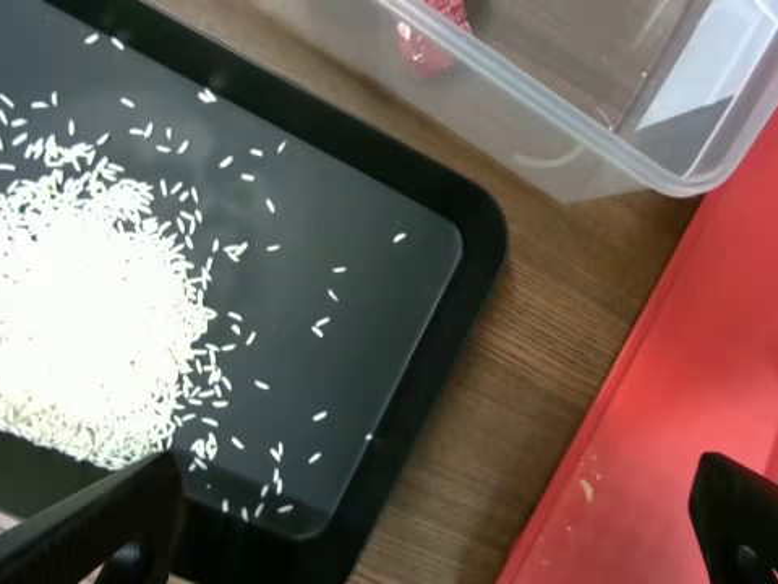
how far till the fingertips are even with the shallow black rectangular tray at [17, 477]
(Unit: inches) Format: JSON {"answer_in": 3.1}
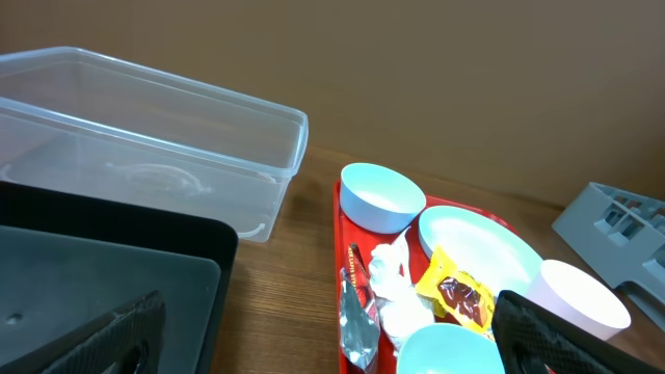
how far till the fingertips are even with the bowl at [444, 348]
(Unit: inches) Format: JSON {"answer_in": 4.7}
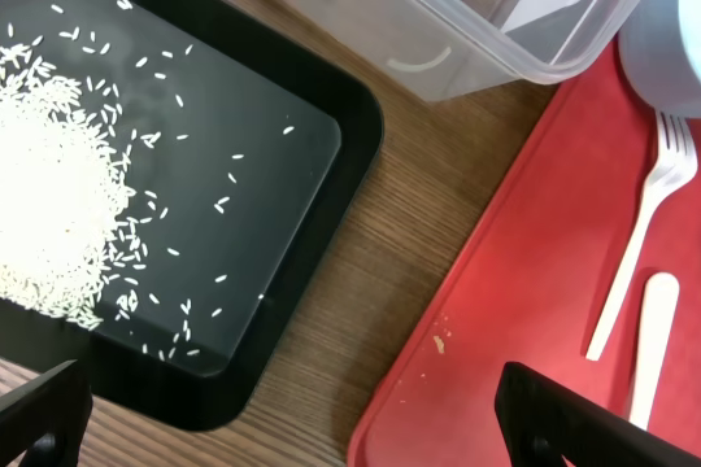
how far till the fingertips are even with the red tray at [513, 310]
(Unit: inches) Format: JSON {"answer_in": 5.7}
